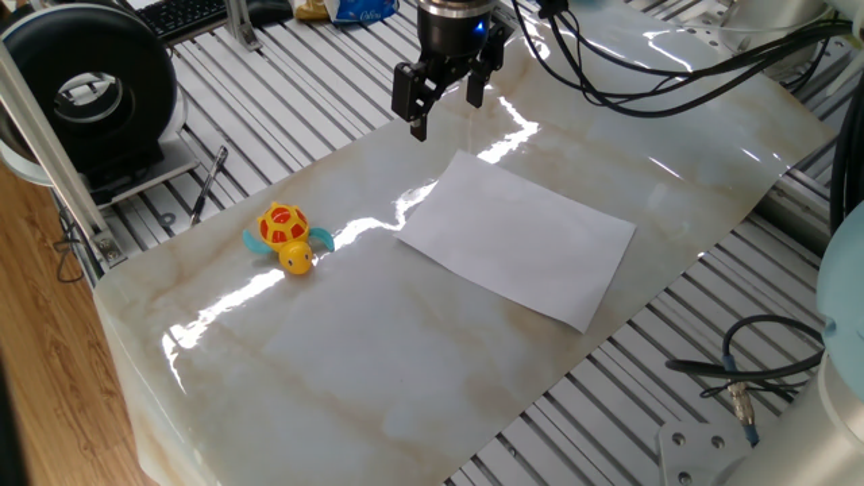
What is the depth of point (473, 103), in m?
0.767
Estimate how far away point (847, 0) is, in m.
0.359
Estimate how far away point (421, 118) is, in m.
0.698
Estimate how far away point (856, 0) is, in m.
0.354
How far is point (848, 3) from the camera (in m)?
0.360
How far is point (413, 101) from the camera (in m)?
0.666
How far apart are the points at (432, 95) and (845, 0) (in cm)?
39.4
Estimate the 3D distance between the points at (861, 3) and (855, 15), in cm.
1.4
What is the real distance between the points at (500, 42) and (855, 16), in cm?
39.2
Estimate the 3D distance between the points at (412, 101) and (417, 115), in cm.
3.2
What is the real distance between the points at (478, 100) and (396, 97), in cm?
12.6
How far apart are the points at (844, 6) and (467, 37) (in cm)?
33.7
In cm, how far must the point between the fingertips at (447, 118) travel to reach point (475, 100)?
4.3
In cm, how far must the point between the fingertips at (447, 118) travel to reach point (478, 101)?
4.4
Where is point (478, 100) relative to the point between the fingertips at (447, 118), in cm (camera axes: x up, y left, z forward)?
2.2, -3.8, 0.6
